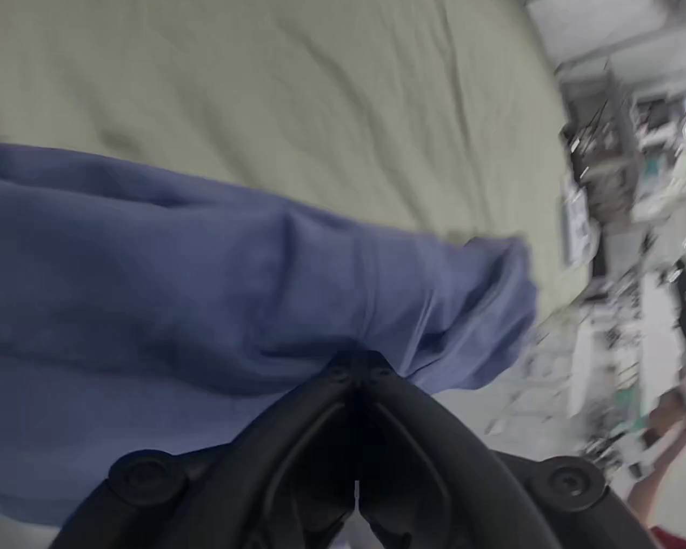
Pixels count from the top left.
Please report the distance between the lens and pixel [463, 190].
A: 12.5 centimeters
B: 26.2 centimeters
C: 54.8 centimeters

B: 26.2 centimeters

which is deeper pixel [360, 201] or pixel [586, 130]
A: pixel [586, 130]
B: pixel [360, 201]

A: pixel [586, 130]

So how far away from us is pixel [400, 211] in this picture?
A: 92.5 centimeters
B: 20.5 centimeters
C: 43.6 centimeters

B: 20.5 centimeters

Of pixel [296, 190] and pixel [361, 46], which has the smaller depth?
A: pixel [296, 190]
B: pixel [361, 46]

A: pixel [296, 190]

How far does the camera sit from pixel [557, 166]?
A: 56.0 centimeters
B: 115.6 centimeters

A: 56.0 centimeters

